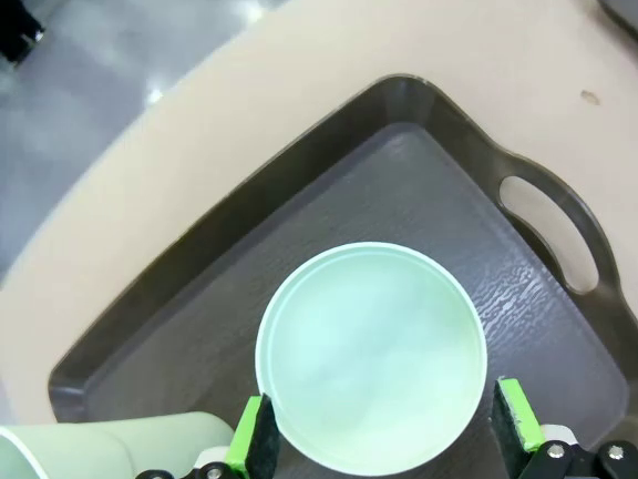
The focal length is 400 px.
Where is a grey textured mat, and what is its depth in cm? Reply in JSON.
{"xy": [443, 190], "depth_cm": 24.7}
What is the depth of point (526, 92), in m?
0.252
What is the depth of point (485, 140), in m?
0.224
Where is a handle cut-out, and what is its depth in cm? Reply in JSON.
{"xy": [559, 228], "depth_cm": 23.2}
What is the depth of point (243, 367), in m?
0.250
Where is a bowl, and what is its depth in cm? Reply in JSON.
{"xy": [371, 356], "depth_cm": 22.4}
